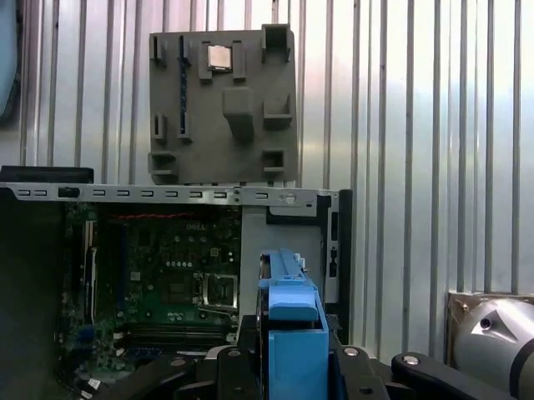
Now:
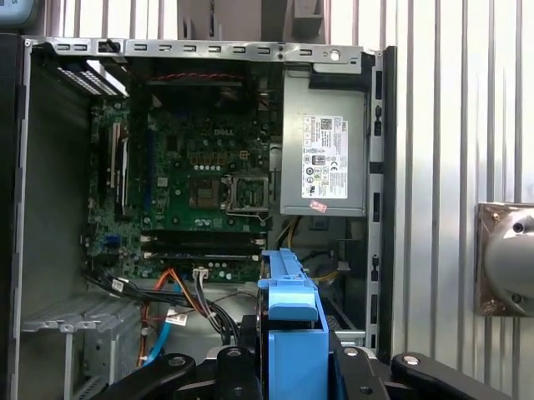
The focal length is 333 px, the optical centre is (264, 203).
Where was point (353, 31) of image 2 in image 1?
[325, 120]
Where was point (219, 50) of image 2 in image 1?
[175, 195]
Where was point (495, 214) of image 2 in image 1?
[464, 305]
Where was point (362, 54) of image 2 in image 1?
[318, 197]
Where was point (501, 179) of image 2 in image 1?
[472, 268]
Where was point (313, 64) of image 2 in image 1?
[268, 207]
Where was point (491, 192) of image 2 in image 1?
[461, 281]
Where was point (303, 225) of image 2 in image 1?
hidden
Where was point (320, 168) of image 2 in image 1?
hidden
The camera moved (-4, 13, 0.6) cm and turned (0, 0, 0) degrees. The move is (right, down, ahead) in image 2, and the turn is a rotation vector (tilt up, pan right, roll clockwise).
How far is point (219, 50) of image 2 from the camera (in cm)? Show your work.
Match in image 1: (175, 195)
Lens distortion: small
Corrected for the turn = (175, 195) rotated by (0, 0, 0) degrees = (175, 195)
Shift in y = 195 - 50 = 145 px
Pixels from centre = 195 - 203 = -8 px
Depth = (focal length * move down - pixels from centre * move ahead) / shift = (333 * 13 - (-8) * 0.6) / 145 = (4329 - (-4.8)) / 145 = 4333.8 / 145 = 29.9 cm
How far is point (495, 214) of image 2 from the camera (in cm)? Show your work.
Match in image 1: (464, 305)
Lens distortion: small
Corrected for the turn = (464, 305) rotated by (0, 0, 0) degrees = (464, 305)
Shift in y = 305 - 214 = 91 px
Pixels from centre = 305 - 203 = 102 px
Depth = (focal length * move down - pixels from centre * move ahead) / shift = (333 * 13 - 102 * 0.6) / 91 = (4329 - 61.2) / 91 = 4267.8 / 91 = 46.9 cm
